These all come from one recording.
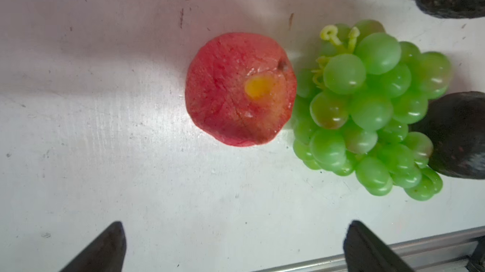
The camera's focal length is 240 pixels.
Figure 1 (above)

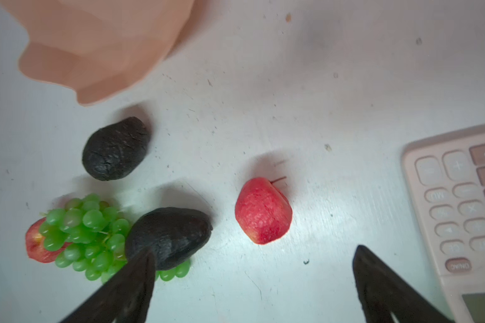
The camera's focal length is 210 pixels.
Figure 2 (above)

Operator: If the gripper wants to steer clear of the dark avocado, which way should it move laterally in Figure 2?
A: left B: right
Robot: B: right
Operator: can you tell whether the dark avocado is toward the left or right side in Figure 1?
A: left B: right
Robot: B: right
